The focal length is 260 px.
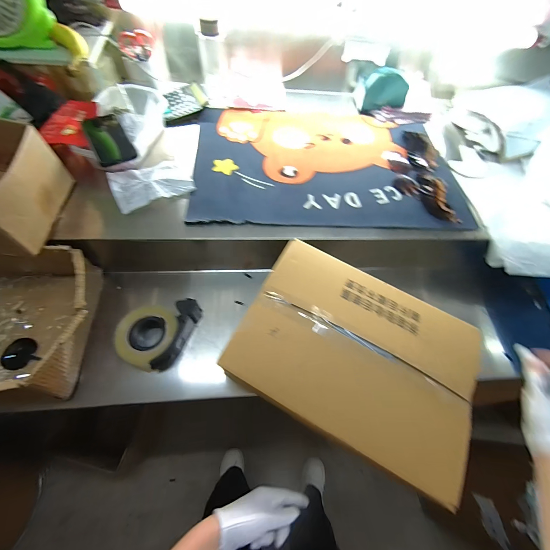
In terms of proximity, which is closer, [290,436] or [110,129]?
[110,129]

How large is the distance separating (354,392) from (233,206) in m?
0.443

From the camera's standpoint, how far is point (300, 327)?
0.455 m

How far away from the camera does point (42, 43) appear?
1.885 ft

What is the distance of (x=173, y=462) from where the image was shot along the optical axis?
107.2 centimetres

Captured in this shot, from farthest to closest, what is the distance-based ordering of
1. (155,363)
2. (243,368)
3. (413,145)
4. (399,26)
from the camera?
(399,26), (413,145), (155,363), (243,368)

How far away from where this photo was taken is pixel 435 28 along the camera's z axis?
2.601 feet

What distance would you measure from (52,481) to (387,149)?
5.341ft

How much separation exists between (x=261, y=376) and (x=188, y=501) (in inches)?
39.40

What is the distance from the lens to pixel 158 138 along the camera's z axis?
682mm

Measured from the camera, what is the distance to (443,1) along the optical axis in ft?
2.407

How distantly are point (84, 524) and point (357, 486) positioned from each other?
1096 millimetres

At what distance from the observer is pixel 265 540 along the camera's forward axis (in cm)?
38.8

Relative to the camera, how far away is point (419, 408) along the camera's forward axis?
1.380 ft

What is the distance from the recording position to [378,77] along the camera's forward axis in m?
0.757

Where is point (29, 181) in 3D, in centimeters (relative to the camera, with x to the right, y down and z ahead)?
(-43.4, -16.5, 45.7)

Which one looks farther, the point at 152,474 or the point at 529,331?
the point at 152,474

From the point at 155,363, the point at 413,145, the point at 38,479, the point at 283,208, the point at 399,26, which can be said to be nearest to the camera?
the point at 155,363

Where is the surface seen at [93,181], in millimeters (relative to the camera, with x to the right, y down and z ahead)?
(-460, -238, 656)

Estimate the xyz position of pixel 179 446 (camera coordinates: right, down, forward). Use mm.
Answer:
(-403, 725, 1094)

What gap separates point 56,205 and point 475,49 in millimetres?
1274

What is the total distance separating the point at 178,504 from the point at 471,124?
67.03 inches

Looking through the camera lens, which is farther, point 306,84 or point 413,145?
point 306,84
